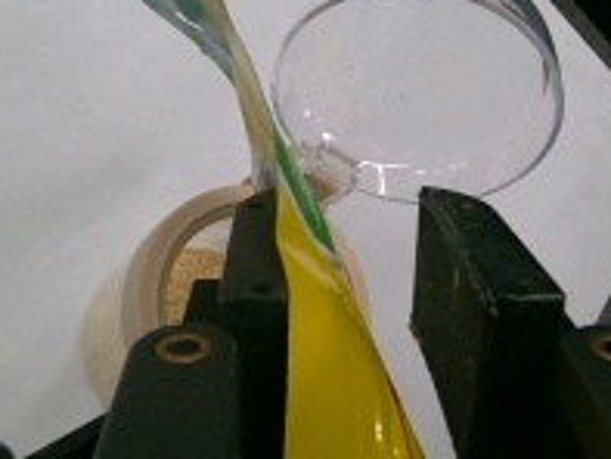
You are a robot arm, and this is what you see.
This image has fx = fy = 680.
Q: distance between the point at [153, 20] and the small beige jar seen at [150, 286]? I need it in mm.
175 mm

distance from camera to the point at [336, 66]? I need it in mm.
192 mm

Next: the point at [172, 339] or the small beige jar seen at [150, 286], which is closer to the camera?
the point at [172, 339]

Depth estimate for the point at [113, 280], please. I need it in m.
0.282 m

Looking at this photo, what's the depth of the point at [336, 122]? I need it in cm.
20.8 cm

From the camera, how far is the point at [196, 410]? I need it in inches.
2.5 in

